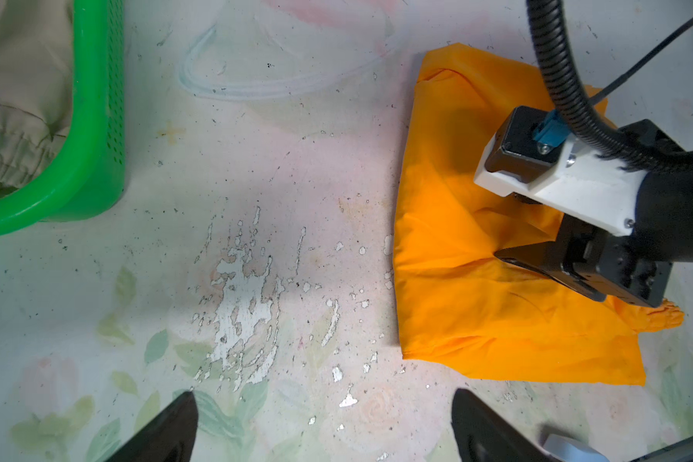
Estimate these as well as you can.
How far ahead along the tool axis is the orange cloth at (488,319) from the TCP?
A) 5 inches
B) 3 inches
Answer: A)
Which way is the orange cloth from the gripper, left or right?
A) left
B) right
Answer: B)
